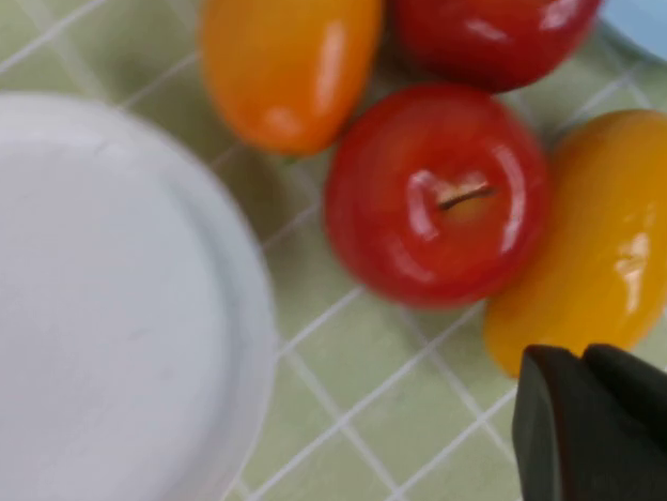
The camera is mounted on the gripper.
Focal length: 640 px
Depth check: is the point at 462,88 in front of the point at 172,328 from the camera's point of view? Yep.
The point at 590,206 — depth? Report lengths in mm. 238 mm.
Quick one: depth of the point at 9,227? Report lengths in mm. 258 mm.
